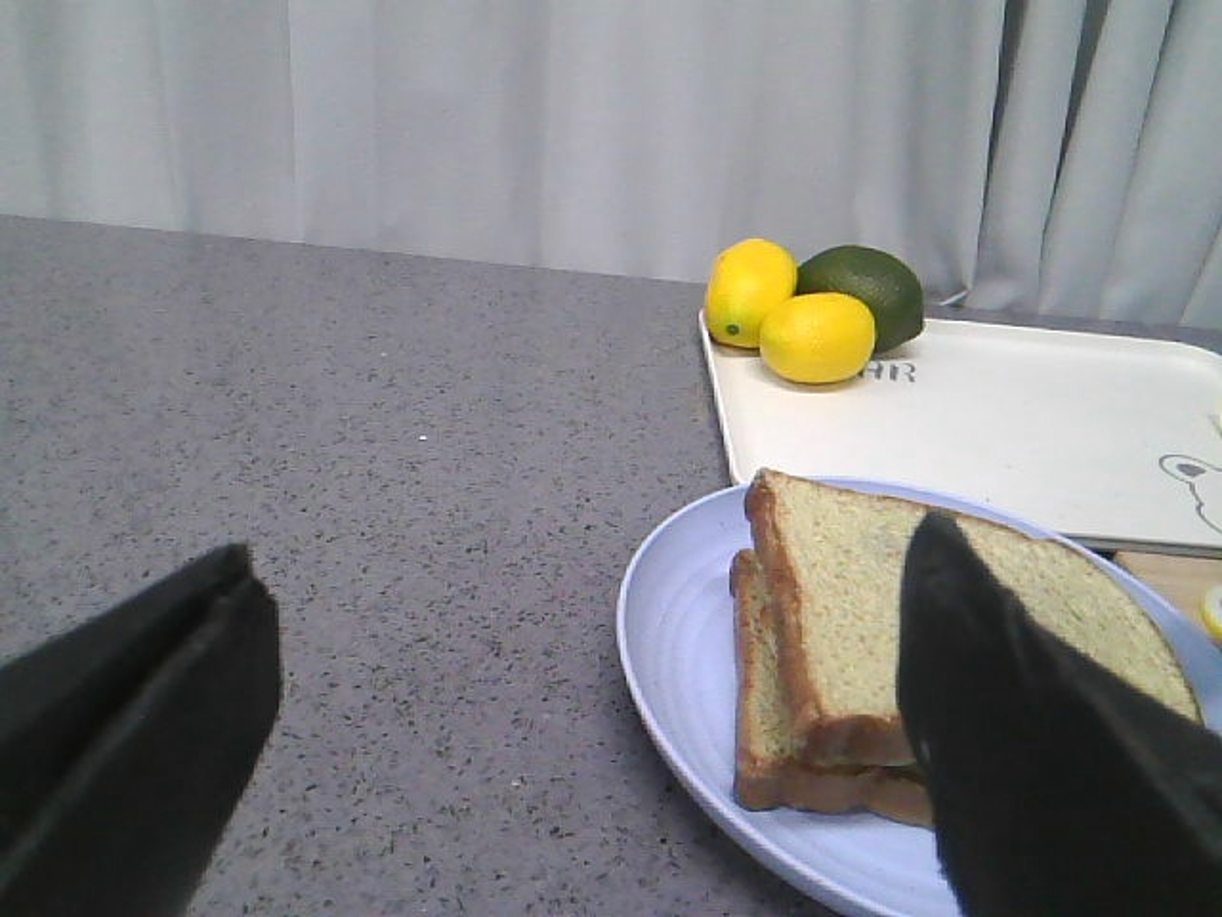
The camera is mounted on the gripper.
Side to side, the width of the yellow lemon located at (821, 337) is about 6.8 centimeters.
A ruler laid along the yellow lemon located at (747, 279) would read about 7.6 centimeters.
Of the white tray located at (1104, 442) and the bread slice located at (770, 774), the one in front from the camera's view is the bread slice.
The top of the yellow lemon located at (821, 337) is 5.3 centimeters above the work surface.
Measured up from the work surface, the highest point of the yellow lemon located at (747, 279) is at 6.4 centimeters.
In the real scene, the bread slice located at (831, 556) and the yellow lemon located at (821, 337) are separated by 24.7 centimeters, point to point.
